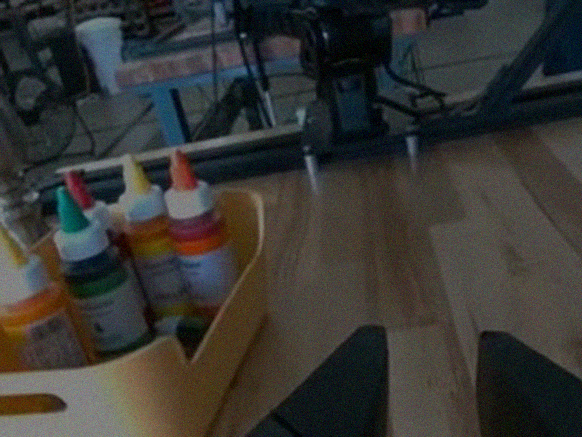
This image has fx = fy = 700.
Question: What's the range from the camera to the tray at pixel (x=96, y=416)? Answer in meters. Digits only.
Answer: 0.309

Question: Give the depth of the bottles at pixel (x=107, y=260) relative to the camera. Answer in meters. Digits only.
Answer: 0.392

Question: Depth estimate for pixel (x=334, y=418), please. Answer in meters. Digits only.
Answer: 0.073

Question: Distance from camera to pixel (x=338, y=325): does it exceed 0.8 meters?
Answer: no

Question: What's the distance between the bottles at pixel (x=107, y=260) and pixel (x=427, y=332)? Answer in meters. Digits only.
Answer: 0.181

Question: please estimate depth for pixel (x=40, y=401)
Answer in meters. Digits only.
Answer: 0.317

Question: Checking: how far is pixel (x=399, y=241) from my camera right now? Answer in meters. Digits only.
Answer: 0.506

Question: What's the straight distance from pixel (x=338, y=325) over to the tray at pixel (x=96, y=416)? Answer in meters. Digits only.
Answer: 0.161

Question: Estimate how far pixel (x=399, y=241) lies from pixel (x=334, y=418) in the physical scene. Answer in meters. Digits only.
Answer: 0.439

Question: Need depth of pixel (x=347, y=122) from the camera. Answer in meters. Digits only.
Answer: 0.725

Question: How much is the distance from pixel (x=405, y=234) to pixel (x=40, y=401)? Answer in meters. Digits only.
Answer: 0.282

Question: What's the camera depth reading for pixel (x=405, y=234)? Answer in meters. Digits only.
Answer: 0.511

